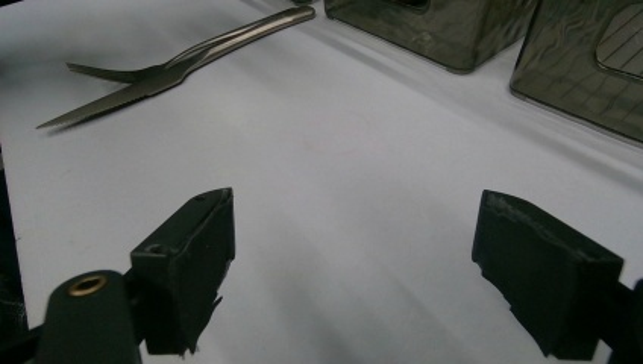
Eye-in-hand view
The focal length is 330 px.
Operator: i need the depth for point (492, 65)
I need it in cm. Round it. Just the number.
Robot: 22
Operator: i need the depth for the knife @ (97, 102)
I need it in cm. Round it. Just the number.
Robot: 23
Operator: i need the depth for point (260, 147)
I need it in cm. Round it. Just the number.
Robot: 19
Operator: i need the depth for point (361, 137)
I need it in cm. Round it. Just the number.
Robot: 19
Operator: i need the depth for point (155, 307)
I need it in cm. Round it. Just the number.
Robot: 7
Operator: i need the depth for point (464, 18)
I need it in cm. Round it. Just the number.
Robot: 19
